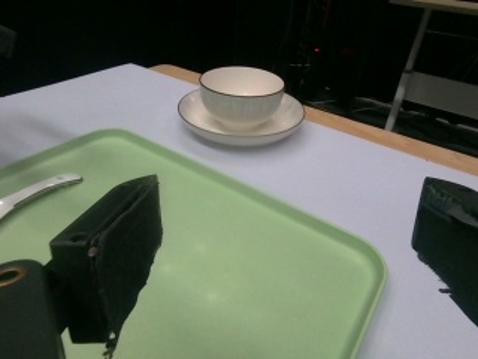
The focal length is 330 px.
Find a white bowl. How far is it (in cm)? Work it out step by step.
Position in the image: (242, 109)
Opposite edges: (202, 97), (281, 97)
Apparent span = 281 - 202 = 79 px
Real span ≈ 10.1 cm
Depth = focal length · real span / apparent span = 330 · 10.1 / 79 = 42.2 cm
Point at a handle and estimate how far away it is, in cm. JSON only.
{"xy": [17, 198], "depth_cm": 30.5}
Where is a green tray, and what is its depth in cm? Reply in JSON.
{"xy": [263, 289], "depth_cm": 25.3}
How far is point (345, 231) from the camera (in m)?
0.297
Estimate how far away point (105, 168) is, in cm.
37.1
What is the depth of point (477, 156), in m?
1.695
